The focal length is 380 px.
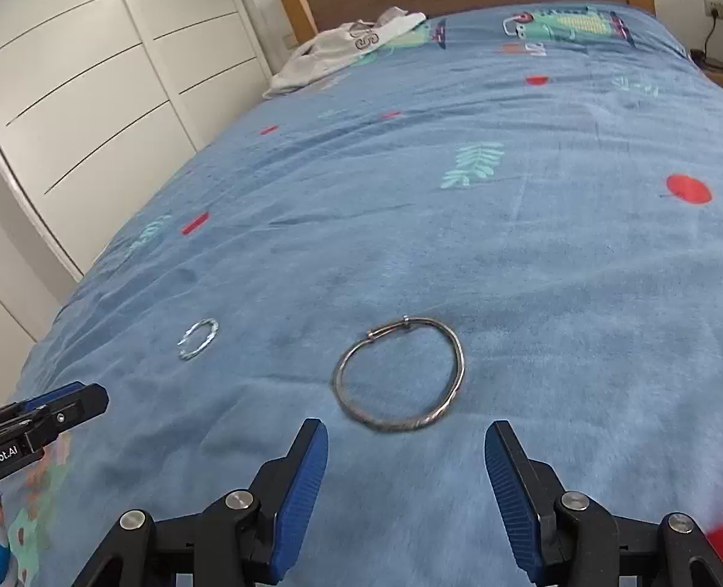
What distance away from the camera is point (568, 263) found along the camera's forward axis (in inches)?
7.98

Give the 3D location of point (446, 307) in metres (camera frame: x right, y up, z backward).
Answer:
(0.049, -0.008, -0.213)

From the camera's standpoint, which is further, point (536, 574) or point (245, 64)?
point (245, 64)

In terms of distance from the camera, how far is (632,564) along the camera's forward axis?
4.9cm

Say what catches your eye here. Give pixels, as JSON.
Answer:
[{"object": "bangle", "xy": [399, 375]}, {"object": "twisted bracelet", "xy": [199, 339]}]

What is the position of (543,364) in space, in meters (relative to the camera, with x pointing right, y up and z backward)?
(0.088, -0.034, -0.164)

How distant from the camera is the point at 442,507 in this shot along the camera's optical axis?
0.133m

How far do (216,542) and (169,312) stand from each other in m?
0.314

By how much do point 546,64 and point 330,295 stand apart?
27.14 inches

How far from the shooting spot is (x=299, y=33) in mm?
1490

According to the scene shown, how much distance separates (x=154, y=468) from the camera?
0.207 meters

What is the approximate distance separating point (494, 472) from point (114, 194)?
1410mm

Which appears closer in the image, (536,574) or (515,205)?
(536,574)

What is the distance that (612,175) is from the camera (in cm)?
25.7

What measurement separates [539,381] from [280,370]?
5.86 inches

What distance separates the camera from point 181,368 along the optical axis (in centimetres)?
26.2

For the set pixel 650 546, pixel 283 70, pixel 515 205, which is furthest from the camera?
pixel 283 70

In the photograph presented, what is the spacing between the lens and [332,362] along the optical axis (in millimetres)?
214
